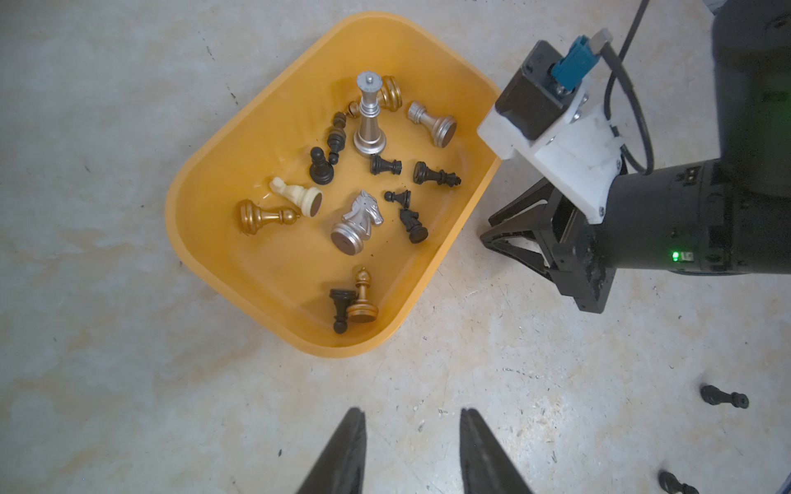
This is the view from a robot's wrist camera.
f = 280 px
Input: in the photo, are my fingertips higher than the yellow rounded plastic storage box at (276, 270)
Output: No.
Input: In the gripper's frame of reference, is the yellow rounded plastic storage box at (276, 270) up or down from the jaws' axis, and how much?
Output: It's 0.9 inches down.
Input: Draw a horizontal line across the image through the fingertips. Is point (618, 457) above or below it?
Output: Point (618, 457) appears below the fingertips in the image.
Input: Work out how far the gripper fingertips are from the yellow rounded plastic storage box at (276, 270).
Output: My estimate: 6.6 inches.
